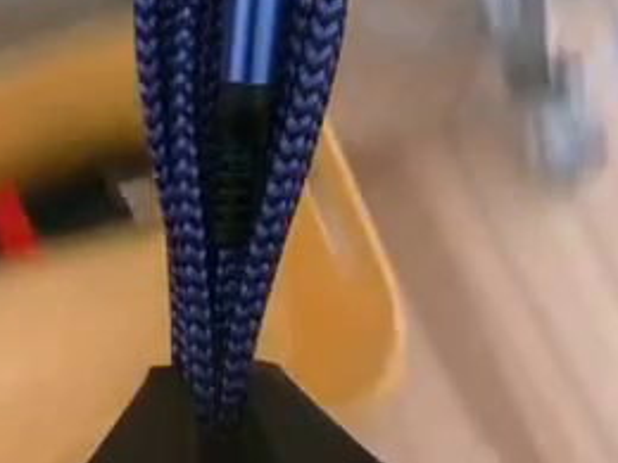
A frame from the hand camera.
[request] Looking at this photo, what's the depth of the spot at pixel column 105, row 354 (meters)?
[reply] 0.293
[request] From the camera, how far is the spot at pixel column 583, row 276 (meters)?
[reply] 0.360
[request] How far away does the spot at pixel column 464, row 226 sit from the point where this was shot (meters)?
[reply] 0.354
[request] Is distance camera to the spot at pixel column 438, row 93 smaller than 0.1m? True or false?
[reply] False
[request] What's the depth of the spot at pixel column 474, row 335 in this frame (meters)?
[reply] 0.340
[request] Report the depth value at the spot at pixel column 597, row 343. In meters, please.
[reply] 0.352
[request] How far does the spot at pixel column 272, row 309 lie from the point of view of this shot (meters)?
[reply] 0.311
